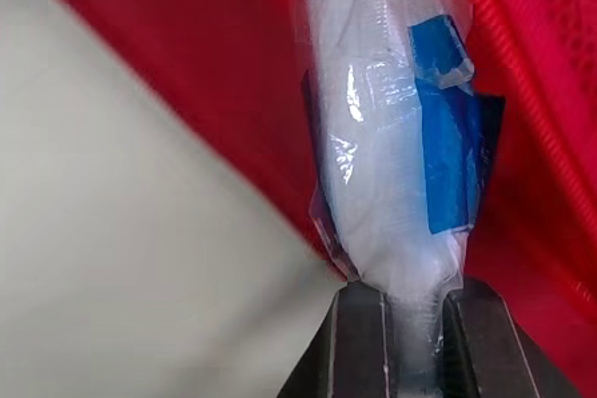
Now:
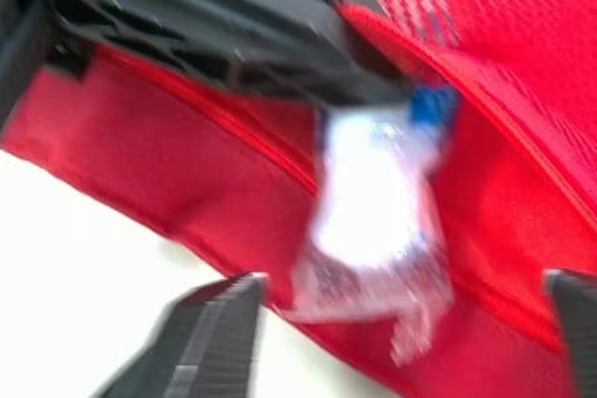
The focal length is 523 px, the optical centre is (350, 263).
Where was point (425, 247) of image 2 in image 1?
moved
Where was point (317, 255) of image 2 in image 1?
moved
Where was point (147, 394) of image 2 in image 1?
on the gripper
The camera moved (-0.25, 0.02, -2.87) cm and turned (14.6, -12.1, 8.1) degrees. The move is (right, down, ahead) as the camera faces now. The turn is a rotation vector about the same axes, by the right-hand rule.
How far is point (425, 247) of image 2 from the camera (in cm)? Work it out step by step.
Match in image 1: it moved, so can't triangulate
Estimated depth ≈ 12.4 cm
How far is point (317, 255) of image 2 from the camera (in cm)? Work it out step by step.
Match in image 1: it moved, so can't triangulate
Estimated depth ≈ 12.8 cm
